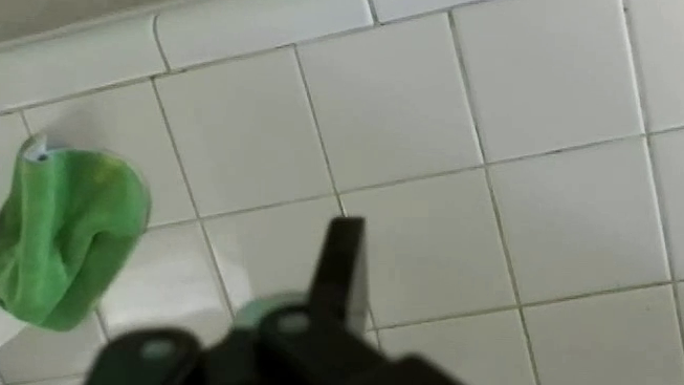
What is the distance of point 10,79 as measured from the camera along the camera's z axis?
605mm

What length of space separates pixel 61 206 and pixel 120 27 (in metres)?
0.15

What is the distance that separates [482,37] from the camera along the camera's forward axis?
50.5 centimetres

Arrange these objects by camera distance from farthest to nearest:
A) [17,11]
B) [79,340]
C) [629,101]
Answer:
1. [17,11]
2. [79,340]
3. [629,101]

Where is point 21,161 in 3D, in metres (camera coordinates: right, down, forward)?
(-0.230, -0.024, 0.589)

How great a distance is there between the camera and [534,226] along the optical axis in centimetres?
53.9

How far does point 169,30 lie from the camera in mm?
559

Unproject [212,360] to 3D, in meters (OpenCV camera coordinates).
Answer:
(-0.019, 0.025, 0.118)

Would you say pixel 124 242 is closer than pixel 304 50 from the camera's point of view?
No

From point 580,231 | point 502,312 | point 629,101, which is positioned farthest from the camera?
point 502,312

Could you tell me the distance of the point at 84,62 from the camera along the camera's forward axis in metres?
0.58

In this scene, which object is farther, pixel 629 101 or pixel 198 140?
pixel 198 140

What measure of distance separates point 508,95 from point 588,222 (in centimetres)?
10.8

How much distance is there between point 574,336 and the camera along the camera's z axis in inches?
22.05

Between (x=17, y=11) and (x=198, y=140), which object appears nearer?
(x=198, y=140)

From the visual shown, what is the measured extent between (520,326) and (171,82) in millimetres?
313

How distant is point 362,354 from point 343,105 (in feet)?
1.46

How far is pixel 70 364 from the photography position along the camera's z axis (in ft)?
2.23

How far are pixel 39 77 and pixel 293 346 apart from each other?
1.783 ft

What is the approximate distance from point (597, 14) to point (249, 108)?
252 mm

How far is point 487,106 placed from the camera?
51.9cm

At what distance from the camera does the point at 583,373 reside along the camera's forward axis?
0.57m

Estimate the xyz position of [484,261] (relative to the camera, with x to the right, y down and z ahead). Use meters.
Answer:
(0.105, 0.051, 0.558)
